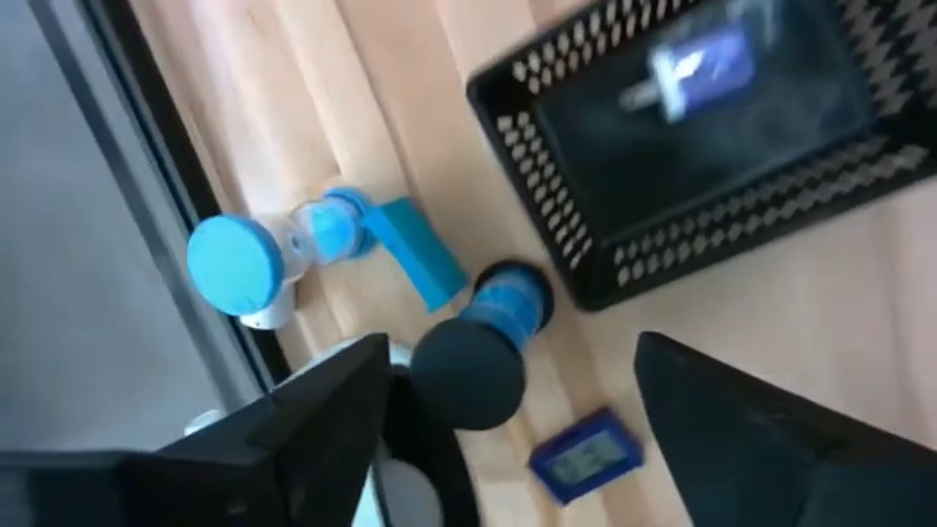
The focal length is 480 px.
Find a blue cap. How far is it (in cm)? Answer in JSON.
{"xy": [236, 258], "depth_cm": 19.4}
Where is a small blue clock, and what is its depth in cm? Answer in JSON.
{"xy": [590, 454], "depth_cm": 27.2}
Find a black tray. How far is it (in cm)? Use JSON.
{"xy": [729, 191], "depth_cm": 22.1}
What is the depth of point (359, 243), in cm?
27.1
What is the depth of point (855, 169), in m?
0.181
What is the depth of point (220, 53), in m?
0.280
